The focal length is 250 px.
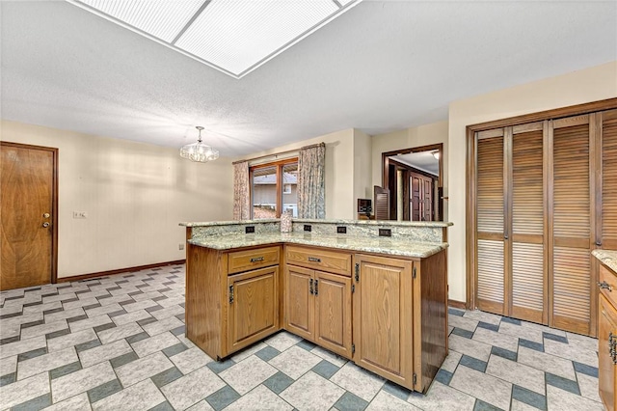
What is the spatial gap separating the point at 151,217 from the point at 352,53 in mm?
4704

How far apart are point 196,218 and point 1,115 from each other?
3.15 metres

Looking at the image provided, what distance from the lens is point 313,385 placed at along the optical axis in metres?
1.67

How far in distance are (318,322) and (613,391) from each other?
5.30 ft

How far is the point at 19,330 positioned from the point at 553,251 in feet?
17.1

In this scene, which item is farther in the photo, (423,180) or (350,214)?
(423,180)

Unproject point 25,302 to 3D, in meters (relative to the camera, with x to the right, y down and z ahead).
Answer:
(-3.51, 1.20, 3.15)

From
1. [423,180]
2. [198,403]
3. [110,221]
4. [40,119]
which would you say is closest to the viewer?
[198,403]

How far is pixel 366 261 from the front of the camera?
1755 millimetres

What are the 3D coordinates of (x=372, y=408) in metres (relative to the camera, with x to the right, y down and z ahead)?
(0.37, 1.18, 1.48)

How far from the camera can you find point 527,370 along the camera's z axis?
1.81 m

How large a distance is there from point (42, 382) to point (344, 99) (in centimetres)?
354

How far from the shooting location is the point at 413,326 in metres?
1.56

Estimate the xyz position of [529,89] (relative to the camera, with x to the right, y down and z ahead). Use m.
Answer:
(2.25, -1.18, 2.58)

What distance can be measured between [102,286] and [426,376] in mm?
4445

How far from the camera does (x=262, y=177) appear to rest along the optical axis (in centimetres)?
595

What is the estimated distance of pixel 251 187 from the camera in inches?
235

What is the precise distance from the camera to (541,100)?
253 cm

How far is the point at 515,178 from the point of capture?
2.70 m

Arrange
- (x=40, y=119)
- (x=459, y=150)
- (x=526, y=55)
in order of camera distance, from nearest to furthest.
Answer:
(x=526, y=55)
(x=459, y=150)
(x=40, y=119)

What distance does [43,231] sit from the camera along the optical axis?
3.91 meters

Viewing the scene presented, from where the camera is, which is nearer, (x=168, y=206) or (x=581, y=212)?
(x=581, y=212)
